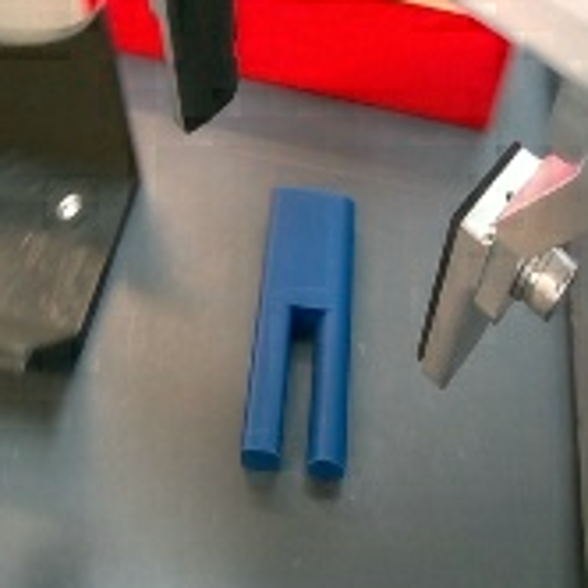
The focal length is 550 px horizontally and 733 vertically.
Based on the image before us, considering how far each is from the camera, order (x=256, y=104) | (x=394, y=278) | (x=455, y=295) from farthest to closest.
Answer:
(x=256, y=104) > (x=394, y=278) > (x=455, y=295)

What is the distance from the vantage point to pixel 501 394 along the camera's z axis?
0.231m

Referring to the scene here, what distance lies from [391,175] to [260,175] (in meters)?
0.067

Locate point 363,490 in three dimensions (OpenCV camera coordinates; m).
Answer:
(0.026, 0.057, 0.211)

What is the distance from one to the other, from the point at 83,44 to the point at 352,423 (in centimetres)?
16.0

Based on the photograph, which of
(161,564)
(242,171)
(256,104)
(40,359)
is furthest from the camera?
(256,104)

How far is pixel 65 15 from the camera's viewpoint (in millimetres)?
337

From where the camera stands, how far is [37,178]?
0.877 ft

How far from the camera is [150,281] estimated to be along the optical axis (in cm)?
25.2

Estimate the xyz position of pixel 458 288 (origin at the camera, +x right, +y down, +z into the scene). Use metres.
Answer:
(0.034, -0.001, 0.115)

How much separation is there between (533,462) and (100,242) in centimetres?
19.8

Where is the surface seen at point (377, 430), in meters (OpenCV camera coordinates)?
(0.034, 0.041, 0.222)

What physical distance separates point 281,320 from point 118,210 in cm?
9.3

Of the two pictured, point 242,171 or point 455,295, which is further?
point 242,171

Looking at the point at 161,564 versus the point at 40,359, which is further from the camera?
the point at 40,359

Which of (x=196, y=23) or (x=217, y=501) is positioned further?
(x=217, y=501)

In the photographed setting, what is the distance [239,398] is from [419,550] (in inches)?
3.26

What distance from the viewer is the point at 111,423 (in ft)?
0.722

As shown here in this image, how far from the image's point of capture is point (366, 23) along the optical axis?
10.95 inches

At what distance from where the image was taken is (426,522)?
0.676 feet

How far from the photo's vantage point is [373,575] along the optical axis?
197 mm

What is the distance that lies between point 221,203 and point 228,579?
136 mm

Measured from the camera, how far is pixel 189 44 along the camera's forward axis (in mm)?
137
